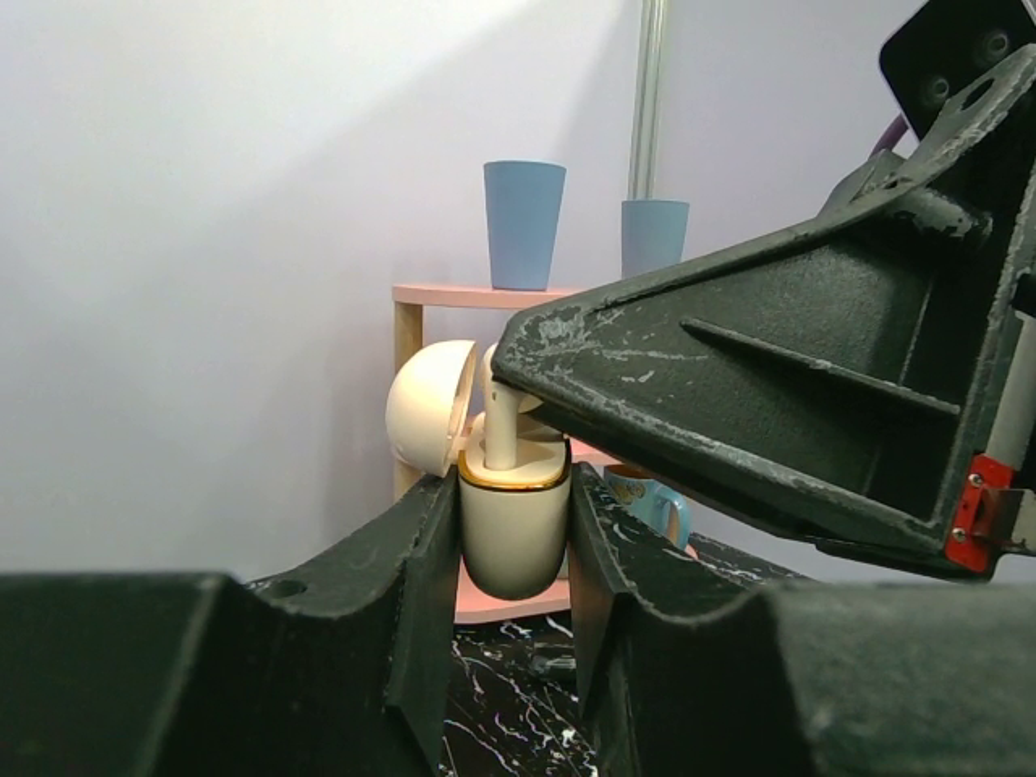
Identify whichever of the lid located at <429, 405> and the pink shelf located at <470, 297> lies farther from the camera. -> pink shelf
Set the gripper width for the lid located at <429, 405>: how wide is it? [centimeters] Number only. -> 1.6
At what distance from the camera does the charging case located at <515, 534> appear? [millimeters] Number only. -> 116
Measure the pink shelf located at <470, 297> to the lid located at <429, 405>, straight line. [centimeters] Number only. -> 49.9
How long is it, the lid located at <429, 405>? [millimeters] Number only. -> 28
